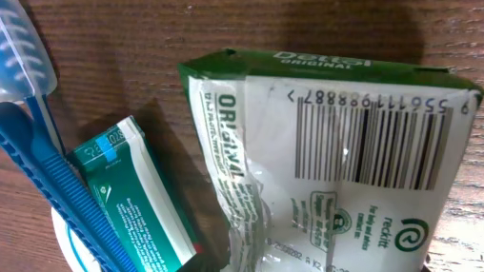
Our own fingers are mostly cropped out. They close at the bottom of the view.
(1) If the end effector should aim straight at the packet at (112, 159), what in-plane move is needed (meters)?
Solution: 0.057 to the left / 0.028 up
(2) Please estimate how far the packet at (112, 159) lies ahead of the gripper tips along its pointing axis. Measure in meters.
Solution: 0.020
